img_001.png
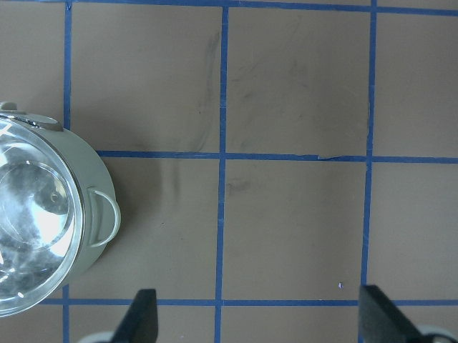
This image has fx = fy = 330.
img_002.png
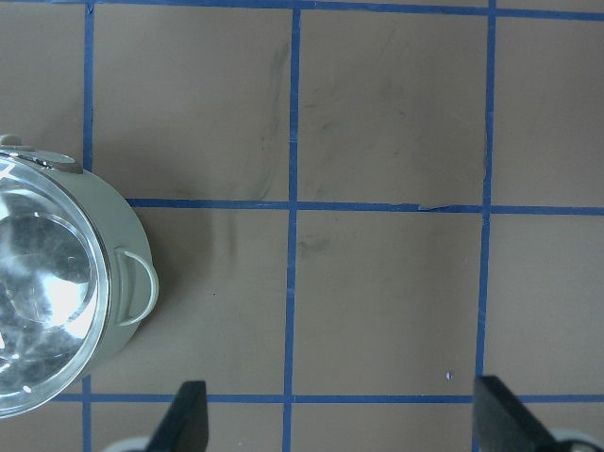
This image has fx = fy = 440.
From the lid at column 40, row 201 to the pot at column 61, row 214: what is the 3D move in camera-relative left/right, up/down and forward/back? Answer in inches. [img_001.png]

1.1 right / 0.7 down / 0.2 forward

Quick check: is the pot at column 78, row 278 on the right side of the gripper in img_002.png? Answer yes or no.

No.

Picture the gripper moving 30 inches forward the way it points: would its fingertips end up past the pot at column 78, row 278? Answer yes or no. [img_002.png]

Yes.

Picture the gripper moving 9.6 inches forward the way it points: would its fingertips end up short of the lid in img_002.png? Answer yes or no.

Yes.

